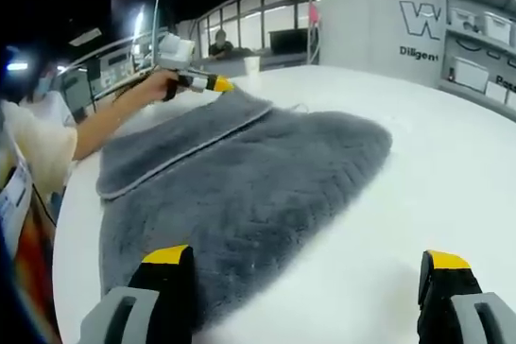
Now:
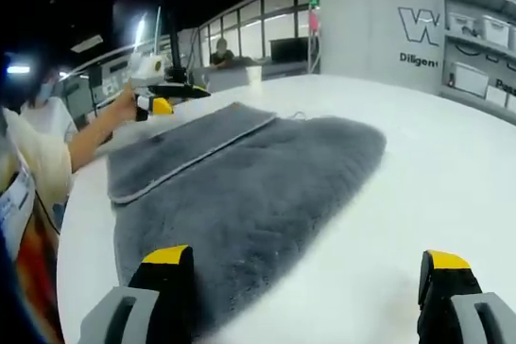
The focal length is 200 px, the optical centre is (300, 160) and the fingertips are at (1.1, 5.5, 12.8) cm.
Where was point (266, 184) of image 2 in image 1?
[256, 184]
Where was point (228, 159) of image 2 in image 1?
[218, 153]
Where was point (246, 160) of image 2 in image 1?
[237, 155]
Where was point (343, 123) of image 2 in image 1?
[345, 117]
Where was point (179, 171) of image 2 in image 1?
[168, 166]
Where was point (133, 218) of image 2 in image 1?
[119, 215]
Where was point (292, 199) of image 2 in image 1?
[285, 201]
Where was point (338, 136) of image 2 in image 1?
[339, 131]
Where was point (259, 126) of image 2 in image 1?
[254, 118]
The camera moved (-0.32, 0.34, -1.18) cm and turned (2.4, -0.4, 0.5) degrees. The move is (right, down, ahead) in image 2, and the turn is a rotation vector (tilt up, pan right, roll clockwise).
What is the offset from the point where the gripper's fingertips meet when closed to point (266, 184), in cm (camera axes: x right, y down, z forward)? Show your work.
Match in image 1: (256, 184)
Lens distortion: small
With the camera's turn undone = (256, 184) rotated by (-2.4, 0.4, -0.5) degrees = (257, 193)
Disparity in x = 257 - 266 = -9 px, too small to triangulate
Depth by eye: about 20.7 cm
Right of the camera = (x - centre x) * depth / focal length = (266 - 300) * 20.7 / 200 = -3.5 cm
Down from the camera = (y - centre y) * depth / focal length = (184 - 160) * 20.7 / 200 = 2.5 cm
From the fingertips = (right, down, depth) - fingertips = (-3.5, 2.5, 20.7) - (1.1, 5.5, 12.8) = (-4.6, -3.0, 7.9) cm
Between the fingers? no
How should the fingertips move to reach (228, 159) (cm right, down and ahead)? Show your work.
Match in image 1: (218, 153)
Lens distortion: small
With the camera's turn undone = (218, 153) rotated by (-2.4, 0.4, -0.5) degrees = (220, 162)
Disparity in x = 220 - 228 = -8 px, too small to triangulate
Depth by eye: about 25.2 cm
Right of the camera: about -9.5 cm
Down from the camera: about -0.2 cm
From the fingertips = (right, down, depth) - fingertips = (-9.5, -0.2, 25.2) - (1.1, 5.5, 12.8) = (-10.6, -5.7, 12.4) cm
Between the fingers? no
